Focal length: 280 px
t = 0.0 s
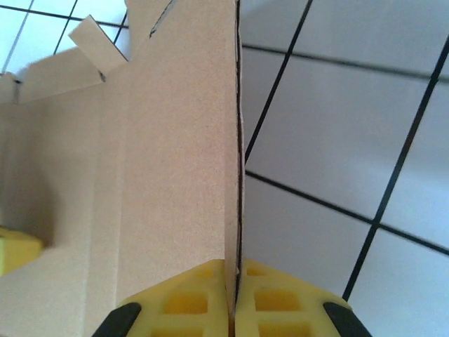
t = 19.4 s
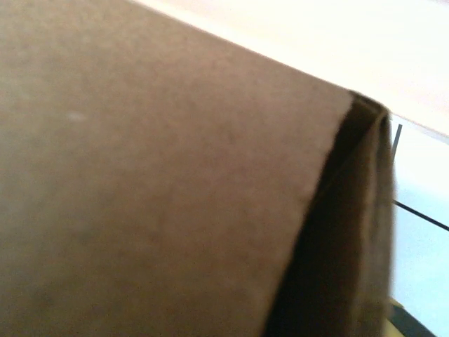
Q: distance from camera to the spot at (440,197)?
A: 22.7 cm
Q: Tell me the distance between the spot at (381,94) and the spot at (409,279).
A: 19.3 cm
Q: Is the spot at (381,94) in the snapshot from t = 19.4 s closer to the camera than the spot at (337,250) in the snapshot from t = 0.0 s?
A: No
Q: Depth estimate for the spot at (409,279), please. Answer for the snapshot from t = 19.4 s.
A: 18.4 cm
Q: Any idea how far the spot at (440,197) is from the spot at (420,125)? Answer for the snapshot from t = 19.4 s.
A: 8.6 cm
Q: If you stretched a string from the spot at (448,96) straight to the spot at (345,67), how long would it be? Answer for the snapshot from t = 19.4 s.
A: 10.0 cm
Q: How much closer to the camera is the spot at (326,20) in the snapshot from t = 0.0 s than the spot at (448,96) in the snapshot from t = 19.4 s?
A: 5.6 cm
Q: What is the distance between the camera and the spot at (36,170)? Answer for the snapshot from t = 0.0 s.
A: 31.0 cm
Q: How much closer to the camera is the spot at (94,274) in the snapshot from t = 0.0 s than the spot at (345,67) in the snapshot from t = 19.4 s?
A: 4.8 cm
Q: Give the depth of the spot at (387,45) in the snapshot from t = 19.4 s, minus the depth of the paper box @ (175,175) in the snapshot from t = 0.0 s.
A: 4.9 cm
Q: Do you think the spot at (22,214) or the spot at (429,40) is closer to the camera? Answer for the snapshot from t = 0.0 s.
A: The spot at (429,40)
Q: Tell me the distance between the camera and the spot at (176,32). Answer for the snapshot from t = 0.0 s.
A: 24.4 cm
